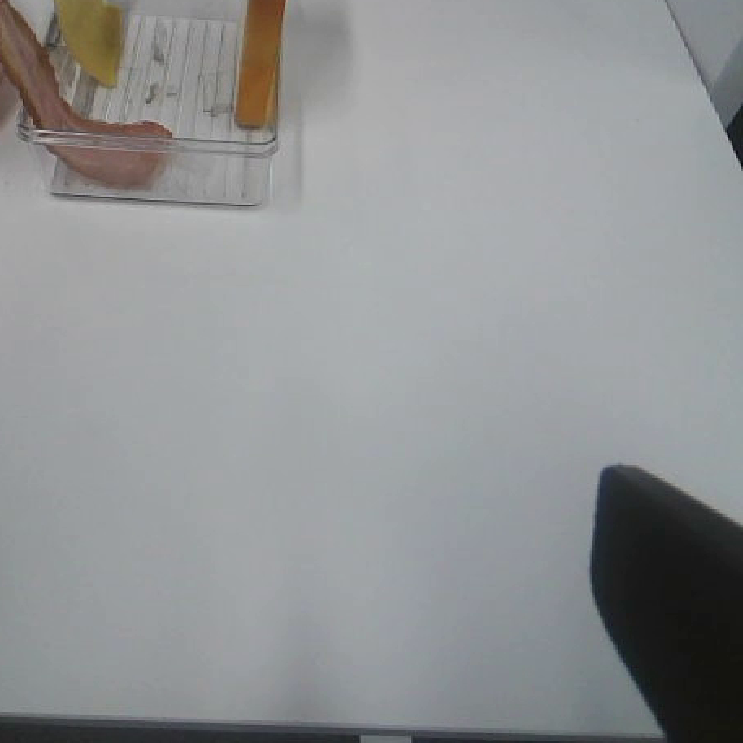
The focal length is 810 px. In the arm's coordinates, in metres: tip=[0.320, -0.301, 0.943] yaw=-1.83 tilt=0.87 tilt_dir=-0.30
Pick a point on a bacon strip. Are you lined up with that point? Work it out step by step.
Bacon strip: pixel (23, 59)
Going straight down, the gripper lands at: (231, 681)
Gap right in the image ~ -0.111 m
Gap up in the image ~ 0.284 m
Image right, in the arm's axes = (cos(yaw), sin(yaw)) = (cos(-1.83), sin(-1.83)) = (-0.256, -0.967)
Image up, in the arm's axes = (-sin(yaw), cos(yaw)) = (0.967, -0.256)
Move = gap right * image right + gap up * image up = -0.111 * (-0.256, -0.967) + 0.284 * (0.967, -0.256) = (0.303, 0.035) m
Target = tip + move = (0.320, -0.301) + (0.303, 0.035) = (0.623, -0.266) m
Length of the move = sqrt(0.303**2 + 0.035**2) = 0.305 m
Lined up (within 0.02 m)? 0.305 >= 0.02, so no
